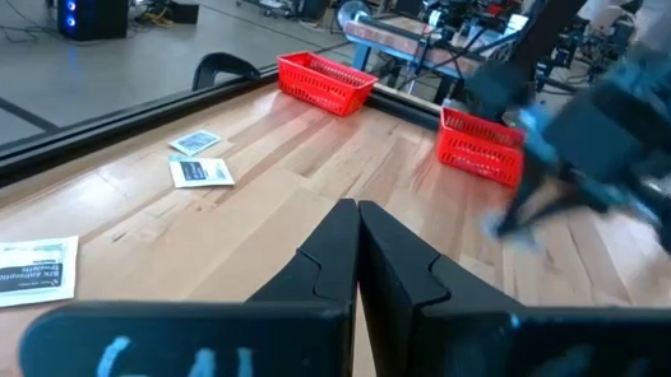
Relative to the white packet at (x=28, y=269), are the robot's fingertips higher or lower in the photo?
higher

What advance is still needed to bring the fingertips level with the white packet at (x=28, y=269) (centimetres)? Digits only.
12.2

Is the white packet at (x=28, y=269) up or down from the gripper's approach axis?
down

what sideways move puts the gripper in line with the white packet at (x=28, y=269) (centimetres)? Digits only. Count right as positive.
-20.0

